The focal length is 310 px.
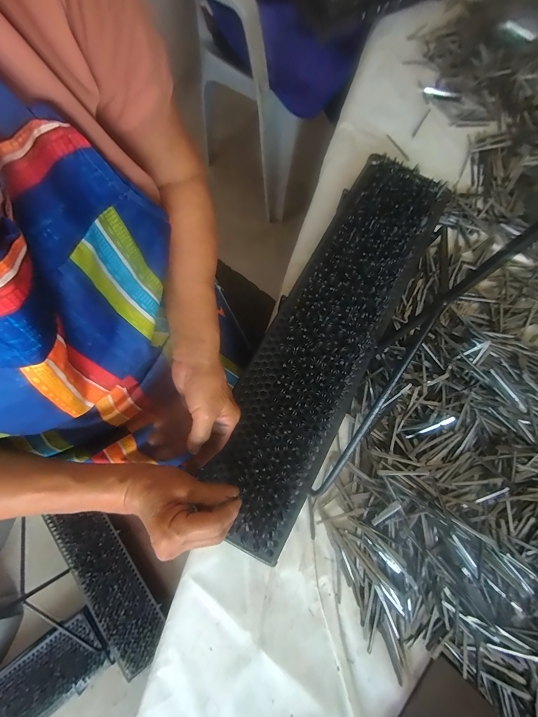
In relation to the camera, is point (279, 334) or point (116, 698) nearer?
point (279, 334)

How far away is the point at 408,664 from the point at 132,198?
0.60m

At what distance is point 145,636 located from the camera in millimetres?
781

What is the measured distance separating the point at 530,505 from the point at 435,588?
16.8cm

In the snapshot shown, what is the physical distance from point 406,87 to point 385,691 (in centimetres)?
101.0

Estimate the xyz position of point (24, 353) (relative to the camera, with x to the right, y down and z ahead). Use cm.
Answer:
(-14.5, -0.3, 18.7)

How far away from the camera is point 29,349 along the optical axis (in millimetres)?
186

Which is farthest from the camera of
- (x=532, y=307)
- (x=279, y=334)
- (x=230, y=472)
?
(x=532, y=307)

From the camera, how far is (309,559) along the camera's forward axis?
1.386 ft

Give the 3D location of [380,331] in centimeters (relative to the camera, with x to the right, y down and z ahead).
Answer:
(15.5, -3.8, 43.7)

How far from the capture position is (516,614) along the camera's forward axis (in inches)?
15.55

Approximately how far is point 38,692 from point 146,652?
26.5cm

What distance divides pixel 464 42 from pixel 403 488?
0.89 meters

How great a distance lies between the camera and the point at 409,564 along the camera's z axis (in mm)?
408

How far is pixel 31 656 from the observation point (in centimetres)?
77.5

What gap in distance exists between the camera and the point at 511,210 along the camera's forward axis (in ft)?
1.87

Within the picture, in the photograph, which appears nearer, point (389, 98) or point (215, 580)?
point (215, 580)

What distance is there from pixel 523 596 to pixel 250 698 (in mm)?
354

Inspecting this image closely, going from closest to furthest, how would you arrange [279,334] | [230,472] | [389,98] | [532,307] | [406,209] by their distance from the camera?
[230,472] < [279,334] < [406,209] < [532,307] < [389,98]

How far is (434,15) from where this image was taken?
68.2 cm

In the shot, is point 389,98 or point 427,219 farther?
point 389,98

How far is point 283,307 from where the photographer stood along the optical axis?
437mm

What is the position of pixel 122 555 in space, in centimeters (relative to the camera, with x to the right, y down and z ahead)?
(-38.7, 52.3, 83.4)
